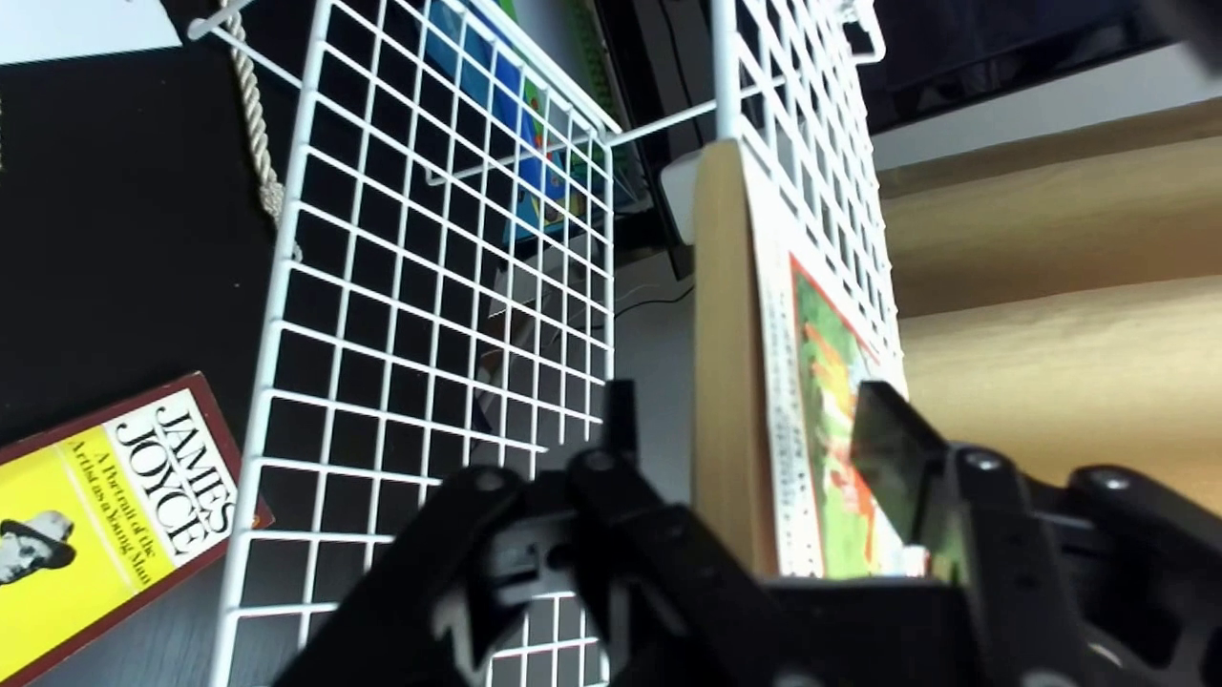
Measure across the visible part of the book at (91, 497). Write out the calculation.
True size ≈ 10.3 cm
Edges: (63, 425), (135, 609)
Apparent size = √((135 − 63)² + (609 − 425)²) = 198 px
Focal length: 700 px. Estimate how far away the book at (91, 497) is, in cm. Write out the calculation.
Distance from the camera = focal length × true size / apparent size = 700 × 10.3 / 198 = 36.4 cm
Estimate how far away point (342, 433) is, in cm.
50.1
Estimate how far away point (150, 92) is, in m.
0.428
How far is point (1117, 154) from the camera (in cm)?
53.6
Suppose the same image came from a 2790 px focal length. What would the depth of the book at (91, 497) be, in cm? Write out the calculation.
Distance from the camera = focal length × true size / apparent size = 2790 × 10.3 / 198 = 145.1 cm
